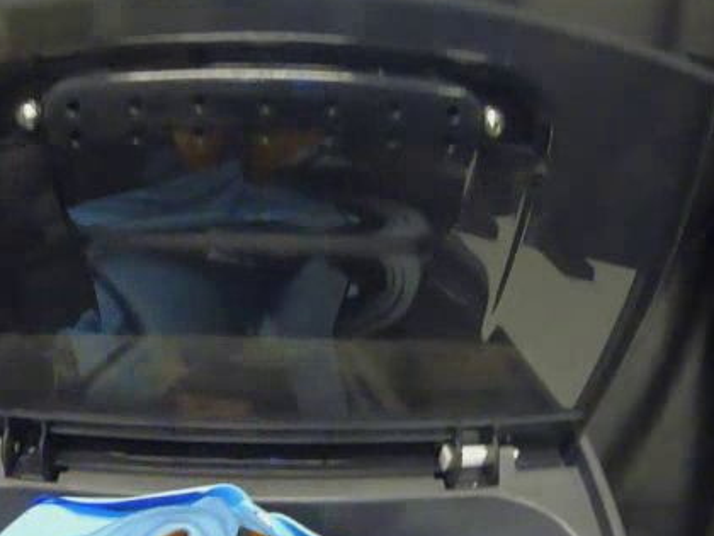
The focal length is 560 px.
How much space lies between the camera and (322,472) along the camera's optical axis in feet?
0.777

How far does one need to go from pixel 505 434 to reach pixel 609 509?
0.071 m

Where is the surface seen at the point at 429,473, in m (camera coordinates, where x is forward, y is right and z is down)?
(0.246, 0.038, 0.109)

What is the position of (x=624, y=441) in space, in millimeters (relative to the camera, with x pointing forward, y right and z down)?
(862, 491, 326)

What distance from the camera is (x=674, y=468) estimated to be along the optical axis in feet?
2.417

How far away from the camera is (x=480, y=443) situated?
0.253 metres

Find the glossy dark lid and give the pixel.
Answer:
(252, 193)

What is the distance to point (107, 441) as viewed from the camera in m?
0.229

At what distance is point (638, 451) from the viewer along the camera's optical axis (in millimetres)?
825

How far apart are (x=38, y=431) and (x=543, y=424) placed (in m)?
0.245

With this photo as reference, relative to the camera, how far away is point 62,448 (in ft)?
0.736

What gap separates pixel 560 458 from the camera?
0.856 feet

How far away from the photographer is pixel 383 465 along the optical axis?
243 millimetres
